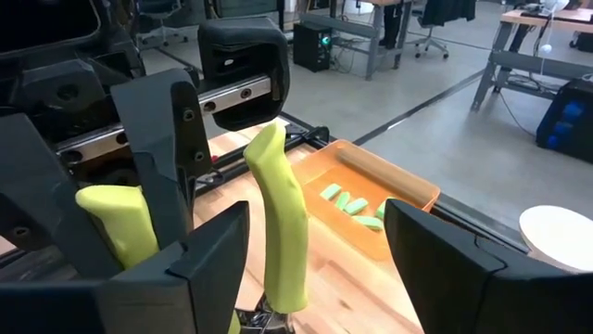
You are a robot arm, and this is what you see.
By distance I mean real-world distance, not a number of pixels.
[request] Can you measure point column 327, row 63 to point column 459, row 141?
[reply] 189.4 centimetres
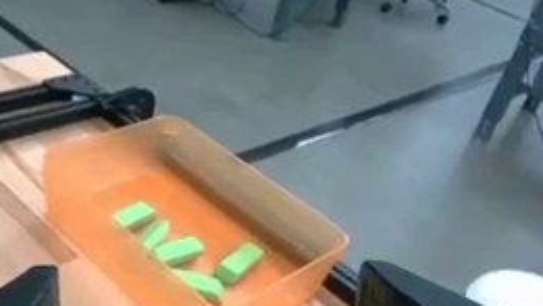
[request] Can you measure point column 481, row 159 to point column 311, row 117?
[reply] 75.4 centimetres
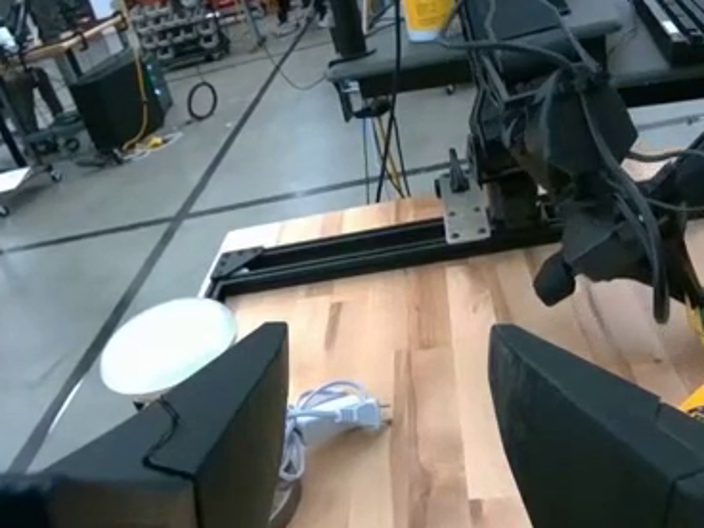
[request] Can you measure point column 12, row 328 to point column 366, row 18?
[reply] 224.3 centimetres
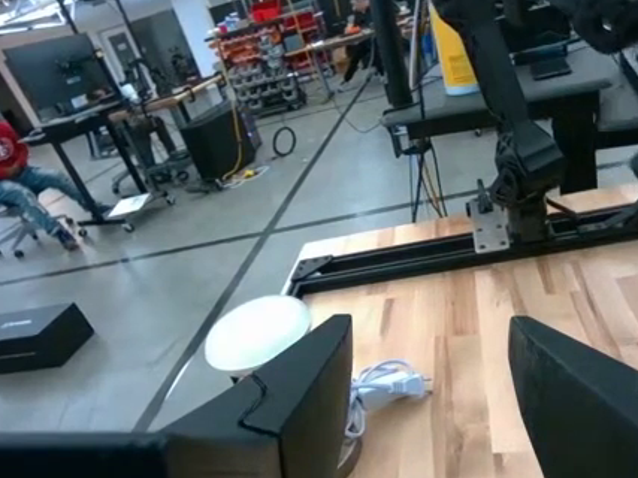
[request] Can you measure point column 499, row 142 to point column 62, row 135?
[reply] 389.4 centimetres
